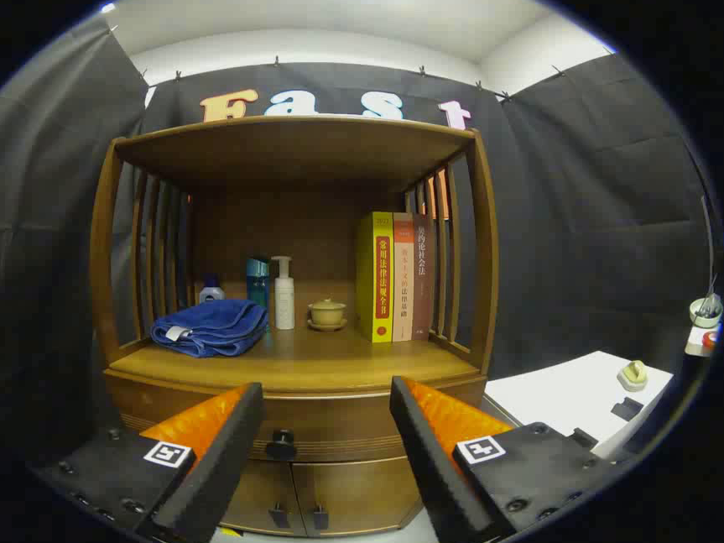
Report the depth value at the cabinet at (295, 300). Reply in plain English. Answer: 69.3 centimeters.
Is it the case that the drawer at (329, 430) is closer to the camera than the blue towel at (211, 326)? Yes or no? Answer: Yes
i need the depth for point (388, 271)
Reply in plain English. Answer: Estimated at 54.8 centimeters.
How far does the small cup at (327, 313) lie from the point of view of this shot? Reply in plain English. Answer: It's about 62.2 centimeters away.
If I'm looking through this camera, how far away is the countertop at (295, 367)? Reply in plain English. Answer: About 38.7 centimeters from the camera.
